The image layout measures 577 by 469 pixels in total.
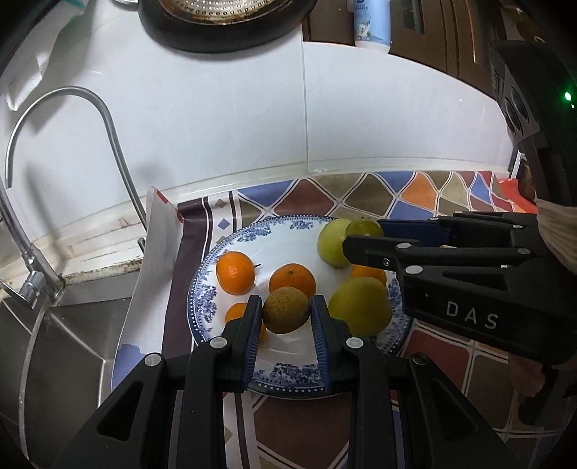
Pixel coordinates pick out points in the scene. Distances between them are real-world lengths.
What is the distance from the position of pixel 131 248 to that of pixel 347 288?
0.314 meters

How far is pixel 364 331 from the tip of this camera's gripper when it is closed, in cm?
6.5

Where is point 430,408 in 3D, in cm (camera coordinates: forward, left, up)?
(4.2, -4.3, -4.9)

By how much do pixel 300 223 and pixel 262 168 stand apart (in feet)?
0.335

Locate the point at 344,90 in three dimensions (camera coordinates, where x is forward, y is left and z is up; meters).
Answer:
(0.248, -0.082, 0.218)

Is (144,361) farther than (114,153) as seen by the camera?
No

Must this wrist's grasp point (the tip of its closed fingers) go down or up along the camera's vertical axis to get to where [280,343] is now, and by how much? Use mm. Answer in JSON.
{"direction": "down", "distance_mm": 44}

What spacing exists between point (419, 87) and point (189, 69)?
0.353 m

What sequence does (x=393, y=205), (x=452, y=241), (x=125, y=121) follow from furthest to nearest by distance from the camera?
(x=393, y=205)
(x=125, y=121)
(x=452, y=241)

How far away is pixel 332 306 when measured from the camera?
16.0 centimetres

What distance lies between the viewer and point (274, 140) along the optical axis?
28.2cm

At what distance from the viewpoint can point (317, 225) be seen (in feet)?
0.899

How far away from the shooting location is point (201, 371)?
63mm

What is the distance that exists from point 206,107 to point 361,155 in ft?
0.798

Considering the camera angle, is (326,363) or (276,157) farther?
(276,157)

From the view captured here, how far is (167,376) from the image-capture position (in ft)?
0.210

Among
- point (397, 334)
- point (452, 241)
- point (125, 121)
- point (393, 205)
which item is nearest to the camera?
point (452, 241)

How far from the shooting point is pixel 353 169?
32.4 centimetres

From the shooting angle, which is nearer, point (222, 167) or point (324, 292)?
point (324, 292)

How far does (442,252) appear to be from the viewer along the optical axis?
0.074 meters

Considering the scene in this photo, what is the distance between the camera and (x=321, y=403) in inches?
5.07

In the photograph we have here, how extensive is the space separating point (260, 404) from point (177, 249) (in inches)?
8.31

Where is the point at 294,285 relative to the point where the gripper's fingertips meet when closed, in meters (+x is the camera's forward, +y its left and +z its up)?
(0.047, -0.007, 0.003)

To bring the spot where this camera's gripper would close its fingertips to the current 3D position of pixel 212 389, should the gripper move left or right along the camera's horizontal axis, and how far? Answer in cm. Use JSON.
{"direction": "left", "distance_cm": 2.3}

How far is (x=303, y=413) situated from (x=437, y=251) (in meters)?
0.135

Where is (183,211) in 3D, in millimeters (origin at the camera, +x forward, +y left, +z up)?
(281, 142, 47)

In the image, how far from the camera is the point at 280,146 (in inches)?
11.37
